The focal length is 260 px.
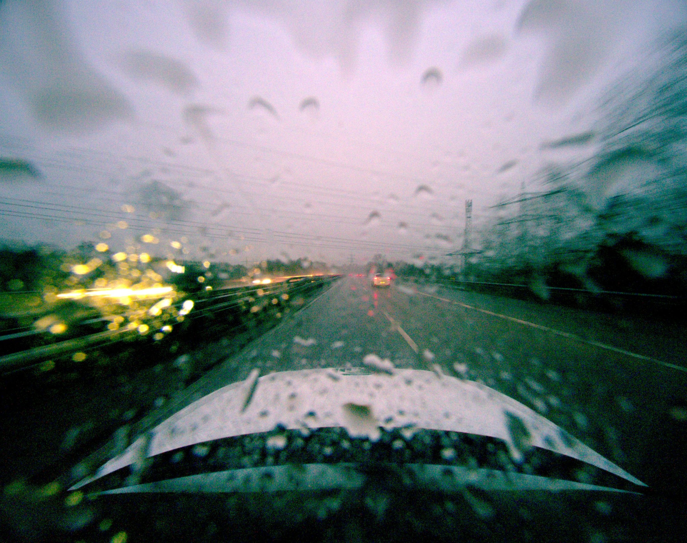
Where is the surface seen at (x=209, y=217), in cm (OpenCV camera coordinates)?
(-276, -104, 512)

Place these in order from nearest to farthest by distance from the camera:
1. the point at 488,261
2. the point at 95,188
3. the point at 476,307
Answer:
the point at 95,188, the point at 476,307, the point at 488,261

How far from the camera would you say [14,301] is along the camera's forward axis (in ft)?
50.5

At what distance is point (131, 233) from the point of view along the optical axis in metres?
4.62

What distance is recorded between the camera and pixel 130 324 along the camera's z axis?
386 cm

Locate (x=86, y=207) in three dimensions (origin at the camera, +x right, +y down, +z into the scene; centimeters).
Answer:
(-440, -104, 432)

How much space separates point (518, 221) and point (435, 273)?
15.1m

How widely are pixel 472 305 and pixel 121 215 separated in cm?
1193

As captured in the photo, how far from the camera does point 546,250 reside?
2242 centimetres

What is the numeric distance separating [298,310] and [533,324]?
7875mm

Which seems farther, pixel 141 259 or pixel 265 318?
pixel 265 318

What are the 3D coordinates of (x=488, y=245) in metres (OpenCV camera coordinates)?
(14.60, -2.52, 26.81)

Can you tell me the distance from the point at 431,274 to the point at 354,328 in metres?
33.0

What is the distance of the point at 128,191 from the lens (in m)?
4.60

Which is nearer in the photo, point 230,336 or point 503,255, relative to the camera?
point 230,336

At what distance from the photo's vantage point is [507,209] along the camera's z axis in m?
25.9

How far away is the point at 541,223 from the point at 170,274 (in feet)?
86.2

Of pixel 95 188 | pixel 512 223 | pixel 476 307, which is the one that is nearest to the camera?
pixel 95 188

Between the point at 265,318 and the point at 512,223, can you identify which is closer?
the point at 265,318

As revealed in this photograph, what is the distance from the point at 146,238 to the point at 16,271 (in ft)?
80.0

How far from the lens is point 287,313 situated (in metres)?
9.91

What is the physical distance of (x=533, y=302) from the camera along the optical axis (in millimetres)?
12106

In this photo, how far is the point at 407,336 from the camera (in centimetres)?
618
